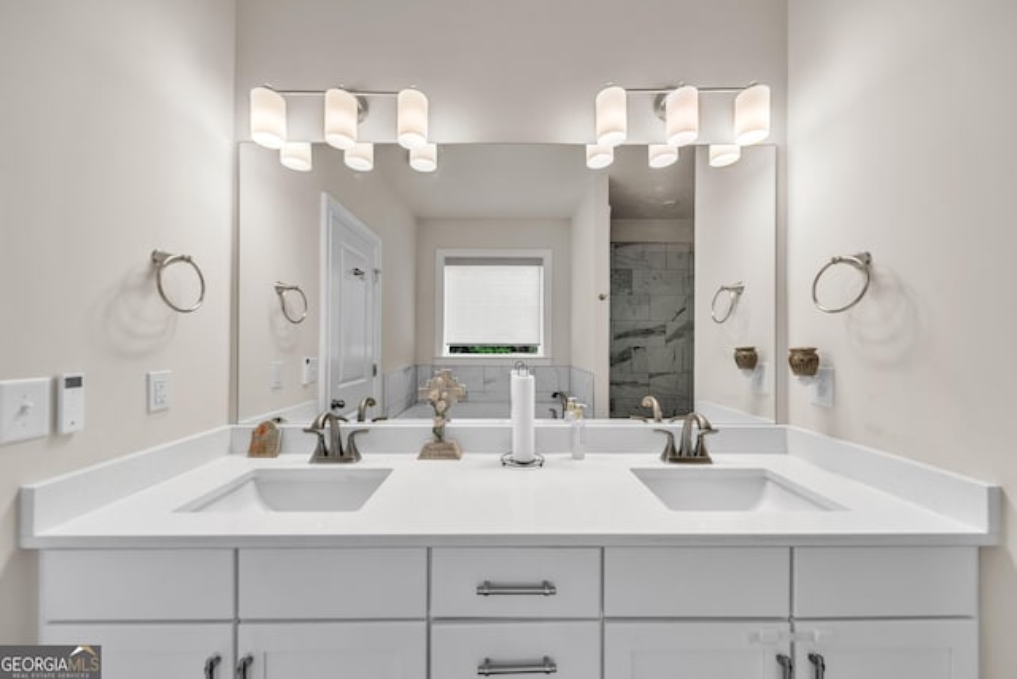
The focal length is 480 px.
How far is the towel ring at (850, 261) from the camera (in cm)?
131.4
